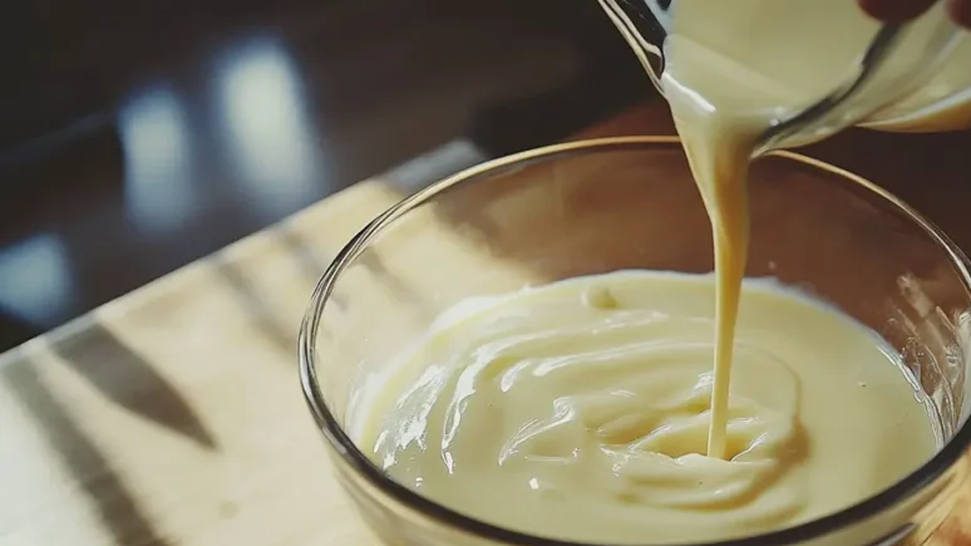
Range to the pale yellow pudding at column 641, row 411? Its depth is about 25 inches.
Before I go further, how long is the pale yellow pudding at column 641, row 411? It measures roughly 7 inches.
